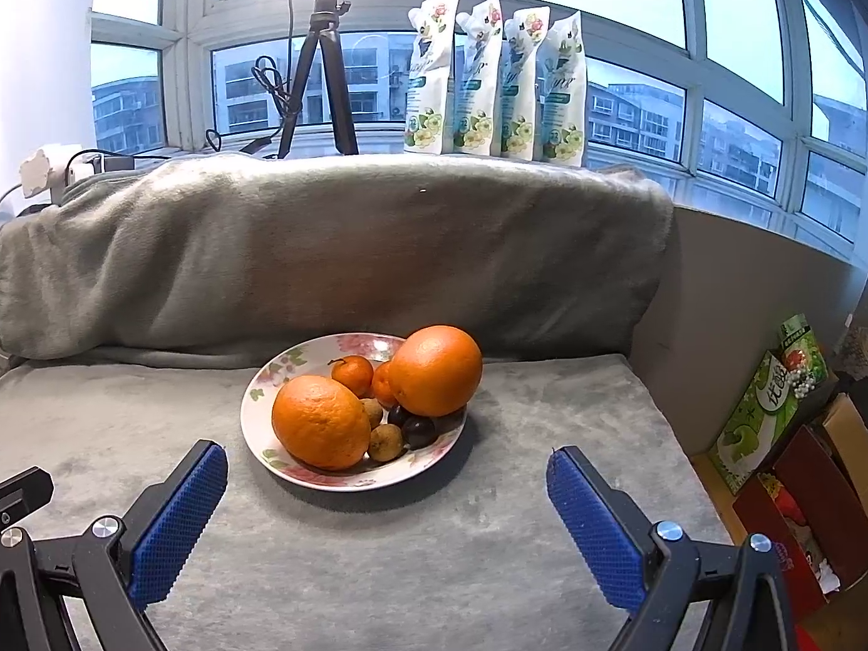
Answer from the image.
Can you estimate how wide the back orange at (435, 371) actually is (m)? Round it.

Probably around 0.07 meters.

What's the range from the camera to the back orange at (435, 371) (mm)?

Close to 255 millimeters.

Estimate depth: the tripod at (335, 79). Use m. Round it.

Its depth is about 0.34 meters.

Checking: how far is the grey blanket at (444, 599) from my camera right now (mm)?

It's 185 millimeters away.

